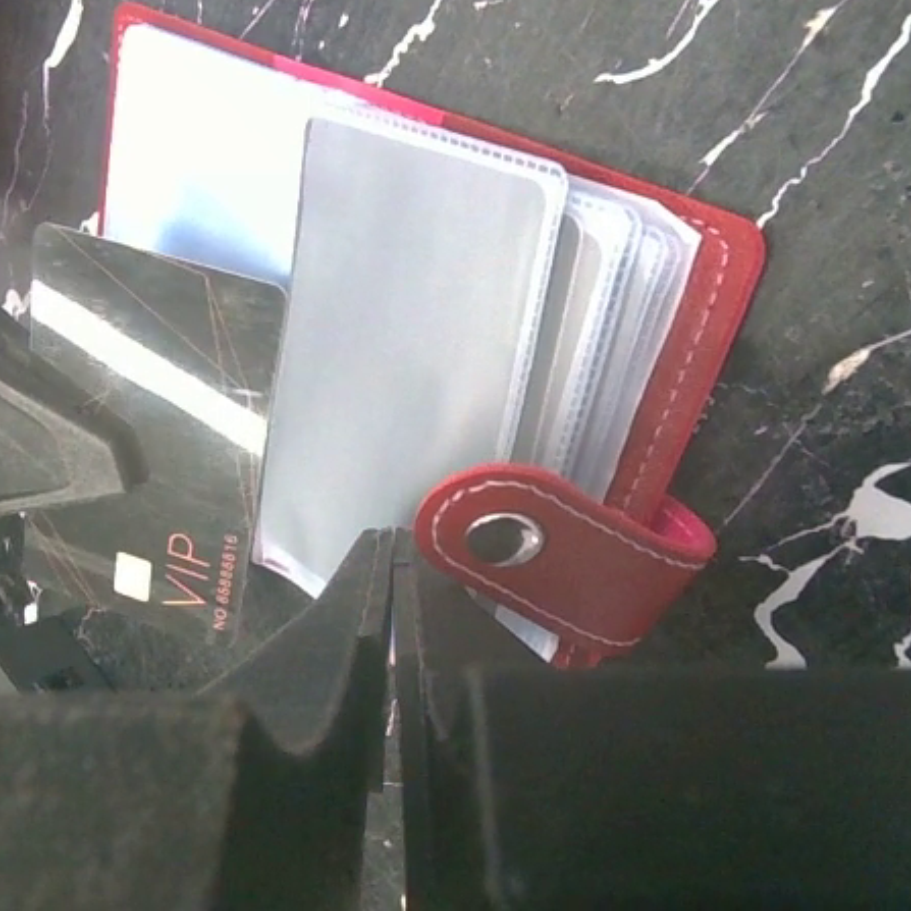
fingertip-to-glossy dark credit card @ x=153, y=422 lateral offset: 4.9 centimeters left
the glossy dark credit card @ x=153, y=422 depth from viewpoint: 18.2 centimeters
